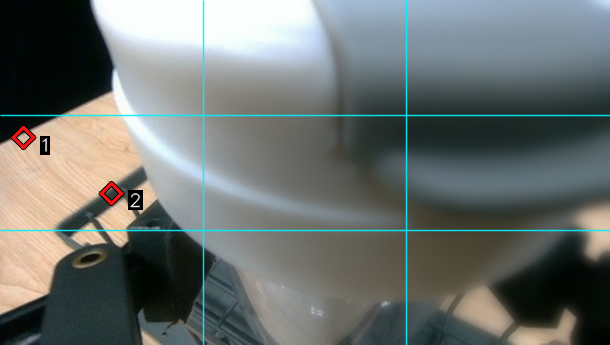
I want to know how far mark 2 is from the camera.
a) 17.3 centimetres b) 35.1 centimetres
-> a)
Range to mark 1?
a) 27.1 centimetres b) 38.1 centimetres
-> b)
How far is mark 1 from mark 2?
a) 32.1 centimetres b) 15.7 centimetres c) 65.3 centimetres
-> a)
